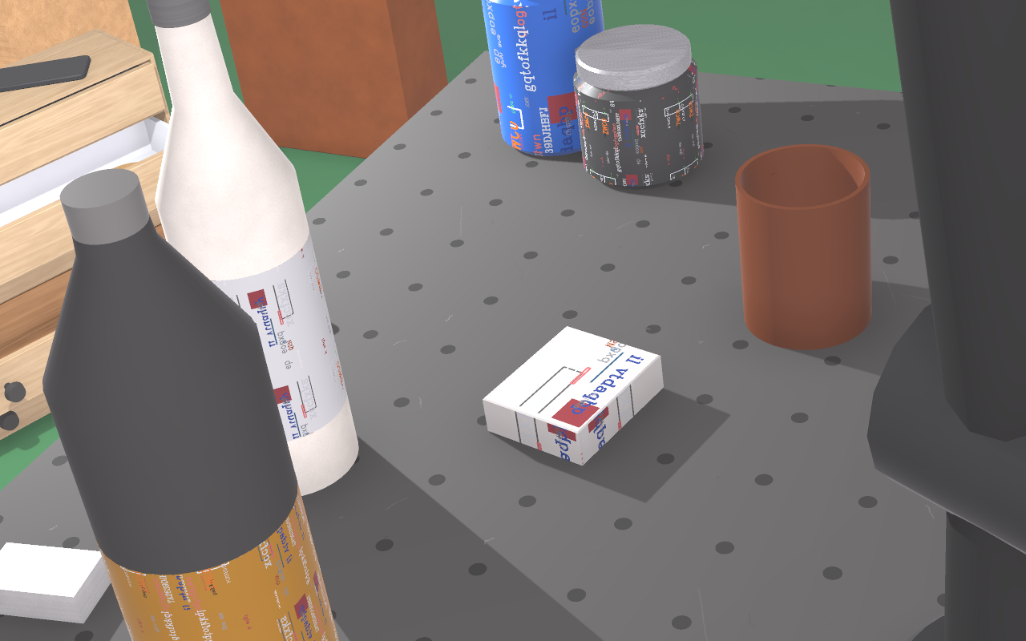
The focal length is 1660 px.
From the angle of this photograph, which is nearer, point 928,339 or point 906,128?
point 928,339

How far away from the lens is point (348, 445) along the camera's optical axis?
968 mm

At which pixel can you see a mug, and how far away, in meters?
[805,246], 0.971 meters

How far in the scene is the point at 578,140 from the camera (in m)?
1.251

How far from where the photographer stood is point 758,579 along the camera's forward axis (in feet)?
2.794

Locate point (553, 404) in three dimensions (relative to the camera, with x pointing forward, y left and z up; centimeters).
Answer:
(95.8, -2.3, -4.8)

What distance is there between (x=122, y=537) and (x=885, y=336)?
52.0 cm

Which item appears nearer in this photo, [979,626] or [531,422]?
[979,626]

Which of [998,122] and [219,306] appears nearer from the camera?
[998,122]

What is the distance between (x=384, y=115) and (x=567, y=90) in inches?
62.65

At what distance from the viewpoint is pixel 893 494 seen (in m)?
0.892

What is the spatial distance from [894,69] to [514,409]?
2096 millimetres

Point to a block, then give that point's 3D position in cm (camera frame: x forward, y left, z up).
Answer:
[50,582], at (89.3, 24.8, -14.1)

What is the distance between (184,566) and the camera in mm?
674

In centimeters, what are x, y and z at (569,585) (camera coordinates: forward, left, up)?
(86.6, -2.9, -13.8)

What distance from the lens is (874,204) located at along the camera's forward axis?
1.142 meters

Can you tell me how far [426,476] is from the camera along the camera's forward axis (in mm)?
958

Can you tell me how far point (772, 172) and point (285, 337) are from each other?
0.326 m

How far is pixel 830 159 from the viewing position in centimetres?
101.7
